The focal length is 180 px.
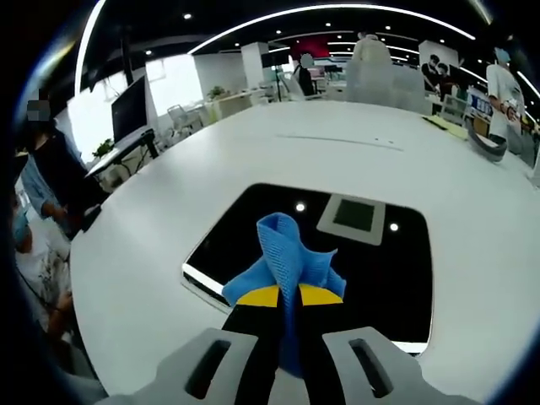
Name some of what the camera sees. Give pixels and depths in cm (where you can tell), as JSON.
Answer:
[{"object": "mirror", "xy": [380, 270]}, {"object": "blue cloth", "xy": [285, 253], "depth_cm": 12.0}]

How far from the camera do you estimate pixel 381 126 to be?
414 mm

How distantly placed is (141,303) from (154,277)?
0.123ft

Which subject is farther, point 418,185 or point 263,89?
point 263,89

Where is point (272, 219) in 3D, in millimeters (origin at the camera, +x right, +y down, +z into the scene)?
(-6, 10, 146)

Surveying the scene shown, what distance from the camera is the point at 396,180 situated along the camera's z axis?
0.221 meters

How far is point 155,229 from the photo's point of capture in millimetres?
218

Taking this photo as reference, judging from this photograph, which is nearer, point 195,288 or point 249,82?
point 195,288

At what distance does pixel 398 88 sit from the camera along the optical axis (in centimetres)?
63.5

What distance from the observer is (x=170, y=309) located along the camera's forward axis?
12.6cm

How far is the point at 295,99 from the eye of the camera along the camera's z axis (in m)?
1.832

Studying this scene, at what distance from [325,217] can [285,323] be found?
120 mm

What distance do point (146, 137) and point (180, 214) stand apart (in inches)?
20.07

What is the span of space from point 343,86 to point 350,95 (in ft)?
5.438

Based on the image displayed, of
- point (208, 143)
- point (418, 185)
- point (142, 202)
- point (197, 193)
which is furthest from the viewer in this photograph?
point (208, 143)

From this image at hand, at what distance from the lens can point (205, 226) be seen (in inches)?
8.14

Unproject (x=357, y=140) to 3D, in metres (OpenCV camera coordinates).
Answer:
(0.166, -0.145, 0.344)

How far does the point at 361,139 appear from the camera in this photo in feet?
1.132
